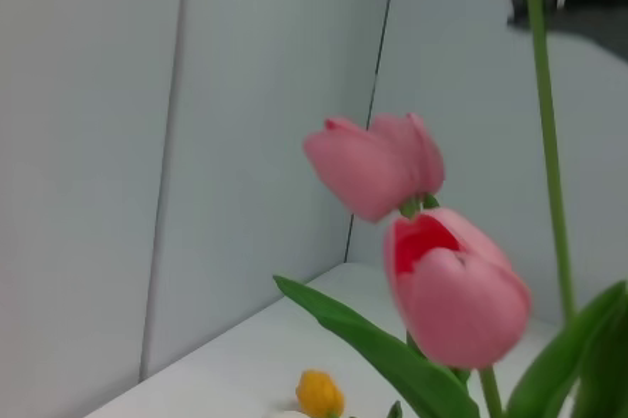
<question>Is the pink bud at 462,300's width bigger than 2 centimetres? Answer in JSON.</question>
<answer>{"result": true}</answer>
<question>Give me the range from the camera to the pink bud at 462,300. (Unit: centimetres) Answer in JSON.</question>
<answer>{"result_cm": 21.6}</answer>
